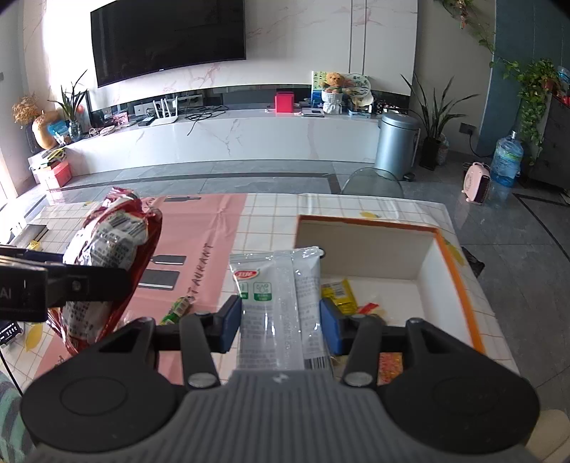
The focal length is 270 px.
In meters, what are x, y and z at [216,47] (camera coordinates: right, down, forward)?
(-0.426, -1.257, 1.379)

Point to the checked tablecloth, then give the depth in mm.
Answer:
[271, 220], 551 mm

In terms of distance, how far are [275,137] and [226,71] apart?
0.62m

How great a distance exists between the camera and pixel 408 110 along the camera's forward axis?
1.67 metres

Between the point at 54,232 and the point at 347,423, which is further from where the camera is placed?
the point at 54,232

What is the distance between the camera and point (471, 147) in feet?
6.02

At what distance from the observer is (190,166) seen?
1710 mm

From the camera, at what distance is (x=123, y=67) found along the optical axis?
1387 mm

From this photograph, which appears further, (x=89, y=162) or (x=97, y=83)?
(x=89, y=162)

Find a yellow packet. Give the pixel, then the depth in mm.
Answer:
(339, 292), 389 mm

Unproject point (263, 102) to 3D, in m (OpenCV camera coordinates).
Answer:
(-0.136, -1.008, 1.777)

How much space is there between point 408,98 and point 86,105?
2.62 m

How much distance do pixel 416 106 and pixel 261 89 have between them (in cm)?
117.0

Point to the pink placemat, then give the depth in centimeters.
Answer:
(200, 228), 53.6 centimeters

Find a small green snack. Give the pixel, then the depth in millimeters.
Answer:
(177, 308), 359 millimeters

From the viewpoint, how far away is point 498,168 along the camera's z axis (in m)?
1.64

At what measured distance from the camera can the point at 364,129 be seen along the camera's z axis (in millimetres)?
1604

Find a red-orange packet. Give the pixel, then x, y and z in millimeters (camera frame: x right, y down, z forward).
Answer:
(390, 367), at (134, 156, 281)

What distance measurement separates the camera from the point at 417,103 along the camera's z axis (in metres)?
1.63

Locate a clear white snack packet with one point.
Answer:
(281,296)

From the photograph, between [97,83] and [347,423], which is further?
[97,83]

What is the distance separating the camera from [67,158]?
65.44 inches

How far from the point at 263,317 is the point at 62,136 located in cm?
253.3
